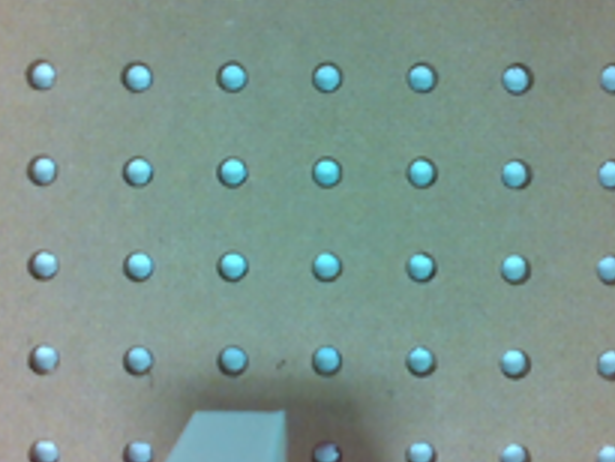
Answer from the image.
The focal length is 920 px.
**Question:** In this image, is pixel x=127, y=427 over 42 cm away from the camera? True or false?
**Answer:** False.

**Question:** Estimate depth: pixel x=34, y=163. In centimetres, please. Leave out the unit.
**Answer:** 23.6

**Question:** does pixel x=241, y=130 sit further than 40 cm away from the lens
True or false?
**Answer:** False.

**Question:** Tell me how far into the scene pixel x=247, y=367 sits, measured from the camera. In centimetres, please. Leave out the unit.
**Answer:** 23.7

